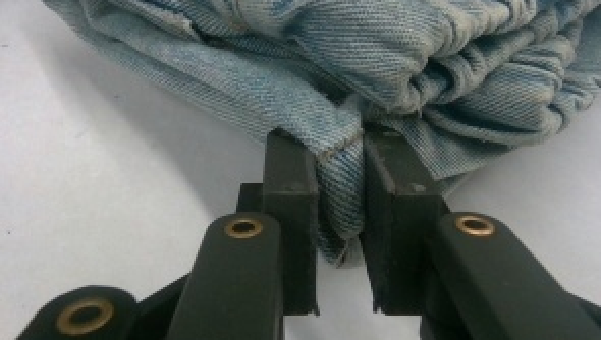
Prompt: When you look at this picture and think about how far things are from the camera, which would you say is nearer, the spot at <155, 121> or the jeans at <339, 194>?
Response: The jeans at <339, 194>

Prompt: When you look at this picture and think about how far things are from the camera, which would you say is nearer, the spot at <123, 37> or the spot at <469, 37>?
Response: The spot at <469, 37>

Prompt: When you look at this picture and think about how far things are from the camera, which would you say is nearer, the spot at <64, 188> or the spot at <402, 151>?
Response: The spot at <402, 151>

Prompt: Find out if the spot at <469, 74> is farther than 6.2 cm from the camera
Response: Yes

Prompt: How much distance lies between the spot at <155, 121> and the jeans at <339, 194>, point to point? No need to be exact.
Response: ~9 cm

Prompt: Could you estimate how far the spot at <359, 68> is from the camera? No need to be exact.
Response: ~9 cm

